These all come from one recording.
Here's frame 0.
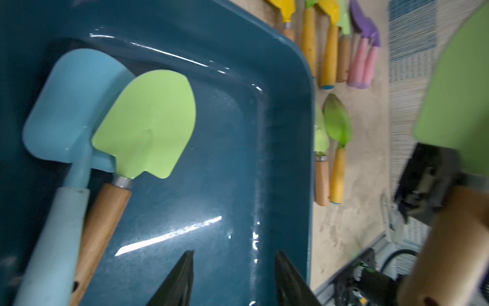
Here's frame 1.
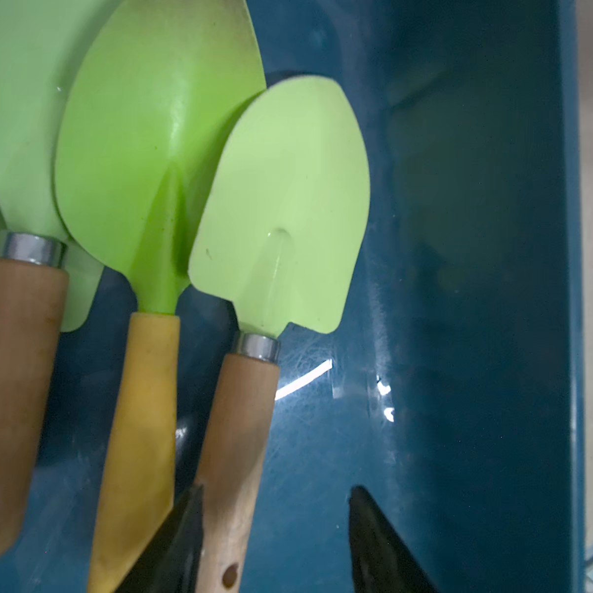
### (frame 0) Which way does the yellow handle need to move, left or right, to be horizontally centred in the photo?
left

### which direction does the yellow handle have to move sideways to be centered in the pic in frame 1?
right

